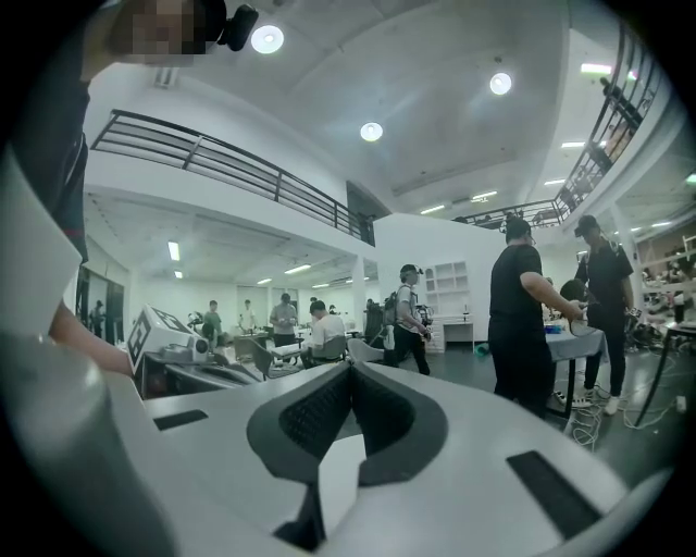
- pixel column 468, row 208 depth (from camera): 308.3 inches
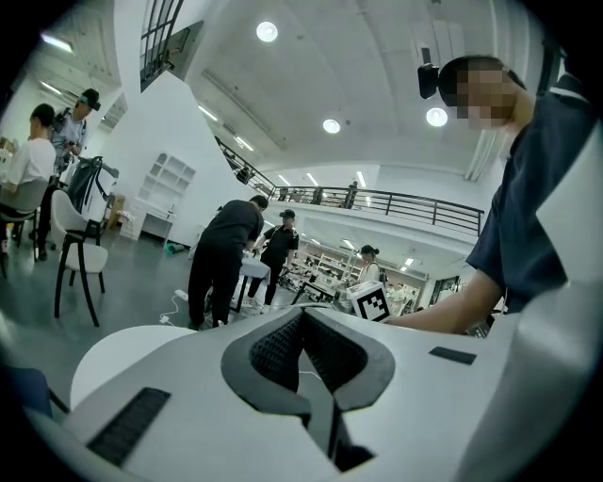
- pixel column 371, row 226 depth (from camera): 168.8 inches
